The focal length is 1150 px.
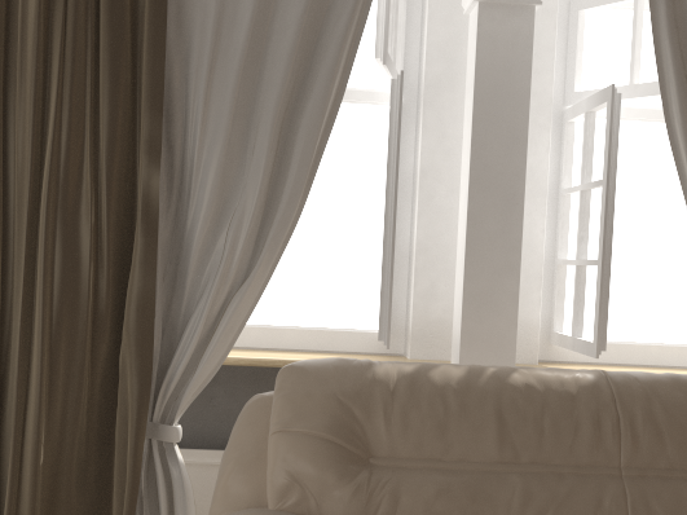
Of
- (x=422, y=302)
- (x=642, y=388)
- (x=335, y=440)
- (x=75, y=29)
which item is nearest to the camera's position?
(x=335, y=440)

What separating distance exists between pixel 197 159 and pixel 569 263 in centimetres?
148

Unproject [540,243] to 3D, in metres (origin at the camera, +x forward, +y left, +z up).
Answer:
(4.38, -0.75, 0.05)

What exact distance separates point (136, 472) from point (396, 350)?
4.30 ft

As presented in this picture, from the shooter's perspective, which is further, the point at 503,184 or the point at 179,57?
the point at 503,184

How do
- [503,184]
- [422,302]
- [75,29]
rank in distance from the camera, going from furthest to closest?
[422,302] > [503,184] > [75,29]

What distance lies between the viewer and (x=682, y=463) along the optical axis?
289cm

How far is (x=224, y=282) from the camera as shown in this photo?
361 centimetres

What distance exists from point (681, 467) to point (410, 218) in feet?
6.00

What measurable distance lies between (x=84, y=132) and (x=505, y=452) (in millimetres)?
1621

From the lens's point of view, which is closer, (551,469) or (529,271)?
(551,469)

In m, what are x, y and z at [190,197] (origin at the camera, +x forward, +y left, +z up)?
(3.62, 0.48, 0.19)

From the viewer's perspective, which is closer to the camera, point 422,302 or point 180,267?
point 180,267

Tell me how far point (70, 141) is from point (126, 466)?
39.6 inches

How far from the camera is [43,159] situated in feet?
11.6

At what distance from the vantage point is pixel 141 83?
3580mm

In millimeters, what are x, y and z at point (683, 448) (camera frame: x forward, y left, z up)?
(2898, -874, -490)

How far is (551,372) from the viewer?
10.1 ft

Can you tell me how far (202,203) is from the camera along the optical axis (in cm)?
360

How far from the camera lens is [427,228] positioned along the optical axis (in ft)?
14.3

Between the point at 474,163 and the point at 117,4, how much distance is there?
1306 millimetres

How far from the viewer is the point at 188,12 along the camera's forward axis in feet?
11.9

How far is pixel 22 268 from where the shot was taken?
3508 millimetres
